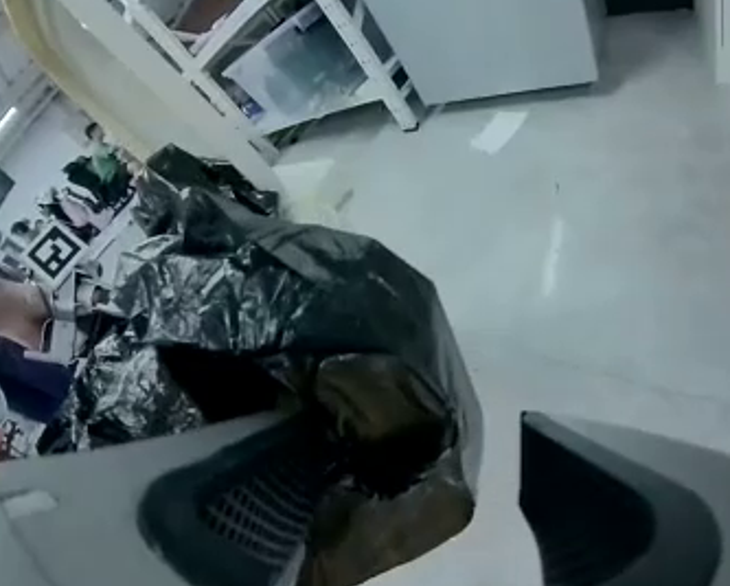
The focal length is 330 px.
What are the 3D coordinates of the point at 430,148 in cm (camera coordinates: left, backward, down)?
(-18.4, -88.6, -41.9)

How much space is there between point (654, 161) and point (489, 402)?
54.4 centimetres

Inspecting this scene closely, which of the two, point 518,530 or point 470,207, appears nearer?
point 518,530

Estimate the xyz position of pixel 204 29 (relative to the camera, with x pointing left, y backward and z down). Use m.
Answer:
(1.177, -1.798, -1.746)

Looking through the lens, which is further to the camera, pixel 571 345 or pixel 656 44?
pixel 656 44

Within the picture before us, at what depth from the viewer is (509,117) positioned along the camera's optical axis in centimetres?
74.4

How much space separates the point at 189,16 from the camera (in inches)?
68.11

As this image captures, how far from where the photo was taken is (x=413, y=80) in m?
0.848

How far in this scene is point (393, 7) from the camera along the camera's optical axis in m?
0.653

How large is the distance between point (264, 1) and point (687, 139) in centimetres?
115.2

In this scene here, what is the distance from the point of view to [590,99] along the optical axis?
0.603 meters

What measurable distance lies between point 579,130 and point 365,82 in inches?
27.10

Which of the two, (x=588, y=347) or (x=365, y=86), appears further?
(x=365, y=86)

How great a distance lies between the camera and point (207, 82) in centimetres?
132.9

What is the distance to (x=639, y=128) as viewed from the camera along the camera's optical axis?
494 millimetres

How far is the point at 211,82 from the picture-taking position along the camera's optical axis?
1.330 metres

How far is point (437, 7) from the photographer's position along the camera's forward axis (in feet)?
1.972

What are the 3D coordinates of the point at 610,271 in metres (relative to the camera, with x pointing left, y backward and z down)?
(-0.387, -0.439, -0.026)

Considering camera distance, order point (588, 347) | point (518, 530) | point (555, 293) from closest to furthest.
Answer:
point (518, 530), point (588, 347), point (555, 293)

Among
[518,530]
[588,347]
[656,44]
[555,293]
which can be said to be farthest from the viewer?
[656,44]

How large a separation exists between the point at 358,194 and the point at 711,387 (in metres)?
0.951

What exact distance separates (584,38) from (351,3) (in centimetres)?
67.4

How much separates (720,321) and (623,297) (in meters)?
0.147
